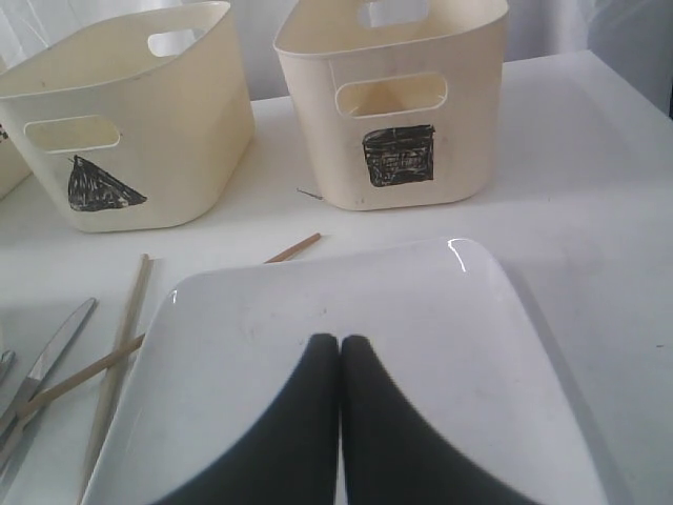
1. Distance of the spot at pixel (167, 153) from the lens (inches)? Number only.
15.8
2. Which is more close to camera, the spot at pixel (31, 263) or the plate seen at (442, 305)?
plate seen at (442, 305)
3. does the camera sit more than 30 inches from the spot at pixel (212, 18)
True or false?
False.
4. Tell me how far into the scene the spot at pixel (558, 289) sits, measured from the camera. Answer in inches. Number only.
12.2
